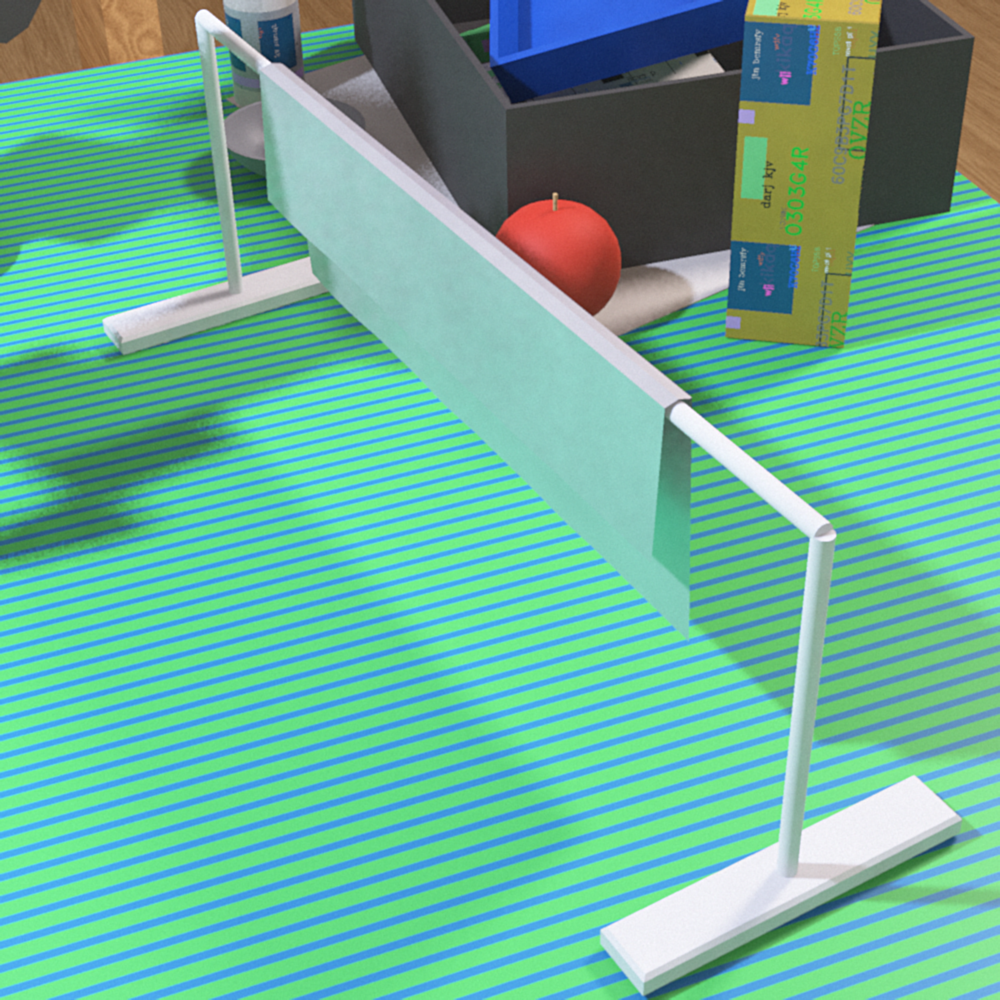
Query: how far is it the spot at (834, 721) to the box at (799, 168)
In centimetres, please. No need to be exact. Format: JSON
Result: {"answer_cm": 33}
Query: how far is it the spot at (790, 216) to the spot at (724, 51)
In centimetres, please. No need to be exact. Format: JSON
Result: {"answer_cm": 41}
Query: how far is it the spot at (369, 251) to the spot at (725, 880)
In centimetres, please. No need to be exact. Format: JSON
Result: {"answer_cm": 35}
